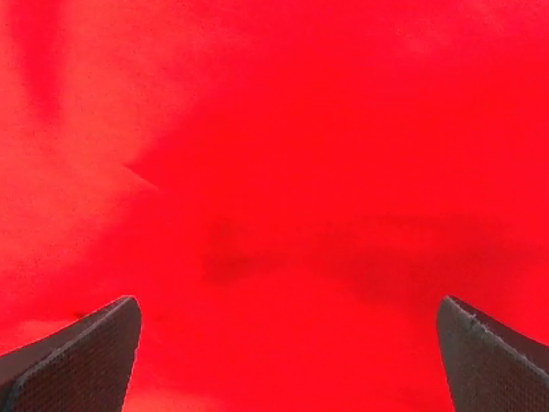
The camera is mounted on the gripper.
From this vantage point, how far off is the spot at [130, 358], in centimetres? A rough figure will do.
14 cm
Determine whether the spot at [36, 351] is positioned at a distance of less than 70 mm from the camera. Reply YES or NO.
NO
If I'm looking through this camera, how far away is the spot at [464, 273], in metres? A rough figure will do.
0.18 m
